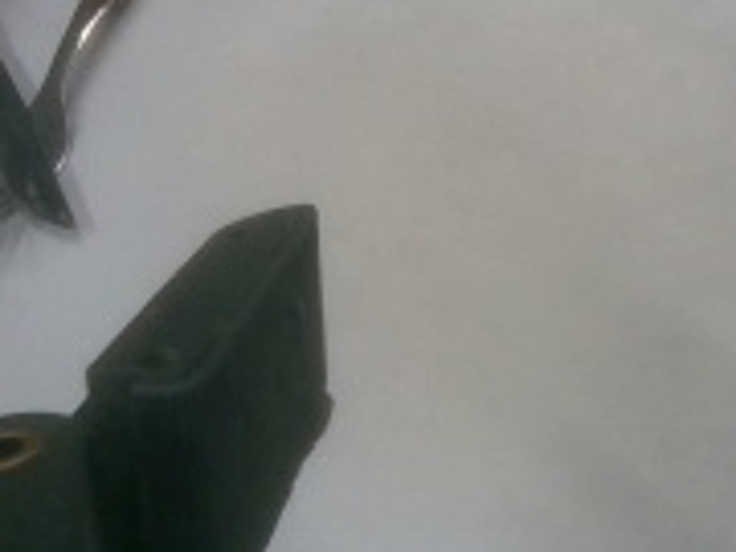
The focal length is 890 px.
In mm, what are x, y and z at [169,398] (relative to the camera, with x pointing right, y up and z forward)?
(-14, -9, 69)

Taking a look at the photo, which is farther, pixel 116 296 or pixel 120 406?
pixel 116 296

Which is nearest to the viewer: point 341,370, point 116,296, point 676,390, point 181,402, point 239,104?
point 181,402

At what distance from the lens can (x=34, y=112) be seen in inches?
11.35

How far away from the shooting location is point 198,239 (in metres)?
0.242

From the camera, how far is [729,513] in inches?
6.25

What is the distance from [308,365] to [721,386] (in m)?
0.108

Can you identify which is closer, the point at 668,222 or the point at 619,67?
the point at 668,222

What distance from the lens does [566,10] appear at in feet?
0.779

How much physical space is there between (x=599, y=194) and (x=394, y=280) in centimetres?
5.2

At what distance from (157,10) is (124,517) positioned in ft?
0.848

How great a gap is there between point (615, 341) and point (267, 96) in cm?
13.0

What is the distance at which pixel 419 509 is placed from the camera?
182 millimetres

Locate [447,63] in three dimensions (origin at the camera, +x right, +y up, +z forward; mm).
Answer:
(22, 59, 243)

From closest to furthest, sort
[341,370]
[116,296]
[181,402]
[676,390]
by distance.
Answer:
[181,402] → [676,390] → [341,370] → [116,296]

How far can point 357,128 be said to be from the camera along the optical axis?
0.796 ft

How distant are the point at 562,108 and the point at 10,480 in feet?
0.590

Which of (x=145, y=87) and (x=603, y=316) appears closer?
(x=603, y=316)

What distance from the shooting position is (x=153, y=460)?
0.071 meters

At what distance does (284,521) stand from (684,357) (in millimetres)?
89

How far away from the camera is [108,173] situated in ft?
0.880

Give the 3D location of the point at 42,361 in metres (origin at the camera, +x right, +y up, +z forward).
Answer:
(-0.080, -0.021, 0.240)

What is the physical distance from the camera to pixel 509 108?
227 mm
